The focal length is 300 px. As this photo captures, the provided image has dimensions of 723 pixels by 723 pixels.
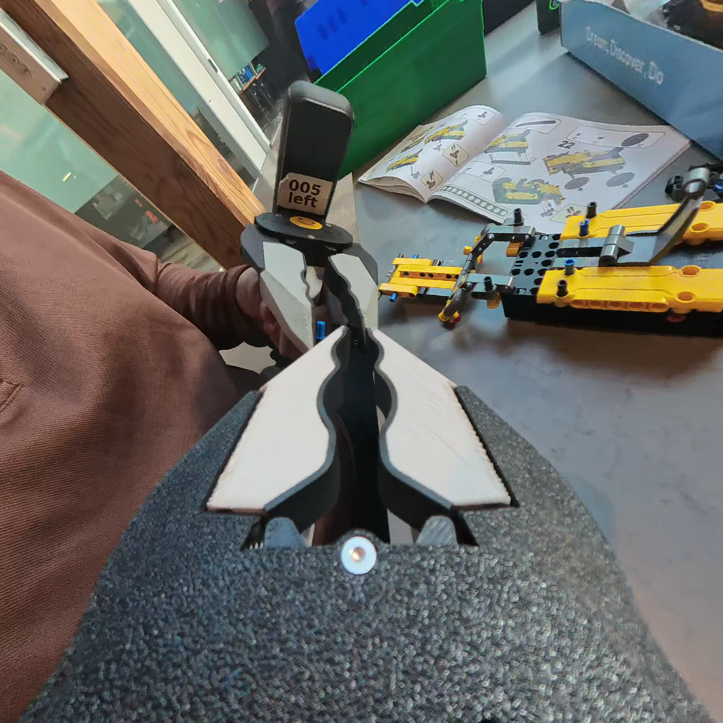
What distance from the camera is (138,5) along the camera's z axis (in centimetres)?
315.5

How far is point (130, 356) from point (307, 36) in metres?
0.78

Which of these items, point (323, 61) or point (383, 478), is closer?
point (383, 478)

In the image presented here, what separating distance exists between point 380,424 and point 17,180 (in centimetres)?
36.2

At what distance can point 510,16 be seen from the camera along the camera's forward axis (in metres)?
0.53

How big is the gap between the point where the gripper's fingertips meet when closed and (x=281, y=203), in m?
0.16

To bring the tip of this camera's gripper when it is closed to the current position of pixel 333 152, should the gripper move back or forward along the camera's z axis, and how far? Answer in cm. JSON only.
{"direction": "forward", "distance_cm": 6.2}

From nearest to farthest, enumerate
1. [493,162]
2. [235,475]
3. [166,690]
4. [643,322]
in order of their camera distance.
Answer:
[166,690]
[235,475]
[643,322]
[493,162]

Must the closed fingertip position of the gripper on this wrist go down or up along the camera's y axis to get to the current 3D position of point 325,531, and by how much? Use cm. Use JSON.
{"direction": "down", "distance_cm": 14.8}

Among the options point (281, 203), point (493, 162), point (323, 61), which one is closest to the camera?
point (281, 203)

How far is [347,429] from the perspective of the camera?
239 millimetres

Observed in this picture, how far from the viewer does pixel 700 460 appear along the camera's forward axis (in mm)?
133

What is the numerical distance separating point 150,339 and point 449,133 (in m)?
0.39

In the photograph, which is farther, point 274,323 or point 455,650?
point 274,323

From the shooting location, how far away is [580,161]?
261 millimetres

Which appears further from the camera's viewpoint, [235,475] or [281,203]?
[281,203]

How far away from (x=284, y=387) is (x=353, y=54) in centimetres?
71.4

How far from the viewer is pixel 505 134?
319 mm

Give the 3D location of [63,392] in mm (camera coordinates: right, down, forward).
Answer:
(-180, 18, 183)

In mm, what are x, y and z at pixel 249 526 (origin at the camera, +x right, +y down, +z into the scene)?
(-22, 32, 59)

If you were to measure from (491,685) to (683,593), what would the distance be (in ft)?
0.46

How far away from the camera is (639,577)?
124 millimetres

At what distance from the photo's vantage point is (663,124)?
240mm

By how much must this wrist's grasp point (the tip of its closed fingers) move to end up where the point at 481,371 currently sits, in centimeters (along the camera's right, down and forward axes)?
(8.3, 2.1, 5.5)

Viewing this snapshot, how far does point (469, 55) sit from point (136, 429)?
0.61 m

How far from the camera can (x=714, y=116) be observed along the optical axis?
0.630 feet

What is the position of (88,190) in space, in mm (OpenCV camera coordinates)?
(-2798, -1751, 3111)
